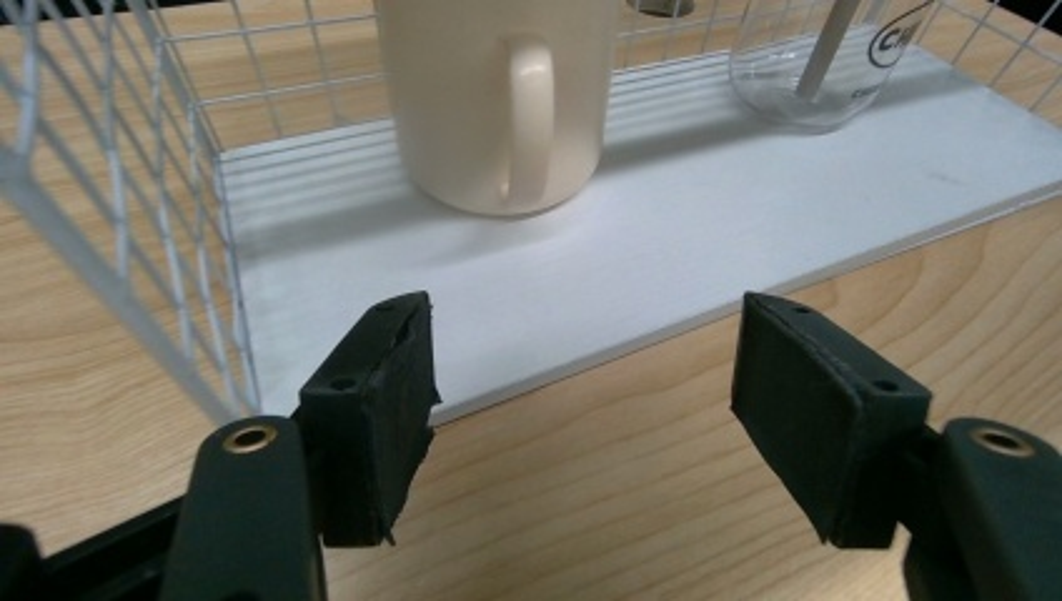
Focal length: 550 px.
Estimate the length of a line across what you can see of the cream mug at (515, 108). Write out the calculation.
Physical span ≈ 7.6 cm
Edges: (391, 108), (604, 108)
Span in pixels = 604 − 391 = 213 px
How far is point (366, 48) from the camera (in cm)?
31.6
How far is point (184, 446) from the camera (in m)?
0.168
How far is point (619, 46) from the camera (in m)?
0.331
